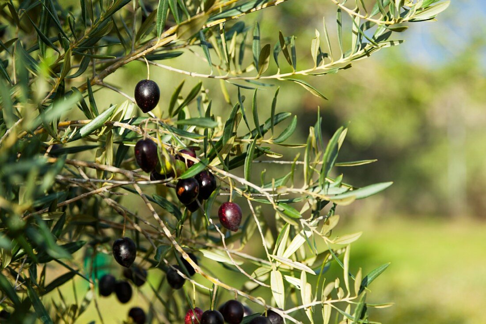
What depth does the camera see the point at column 313, row 188 at (millimetres)? Tell me briefly.

I'd estimate 462 millimetres.

Estimate depth: the narrow green leaf seen at column 256, row 115. Give it in millimetres. Tell me briefly.

Maybe 496 millimetres.

The point at column 195, row 226 — depth (millimetres)? Tell me briefly.

I'd estimate 669 millimetres.

Say the depth of the cluster of olives seen at column 186, row 185. Give it in millimetres. Tell me briefly.

Its depth is about 477 millimetres.

The point at column 331, row 189 to the narrow green leaf seen at column 256, row 115, how far (millimetres)? Tell me briefly.

Roughly 77 millimetres.

i need the depth for the reddish purple olive seen at column 146, row 154
Give it in millimetres. Tell me briefly.

Looks like 466 millimetres.

Report the point-to-point distance between the reddish purple olive seen at column 146, row 154 and the cluster of olives seen at column 186, row 185. Give it in millimetres. Tell me briefly.

Just about 34 millimetres.

What's the distance to the point at column 331, row 189 from the camera position (millimetres)? Tell me briefly.

460 millimetres.

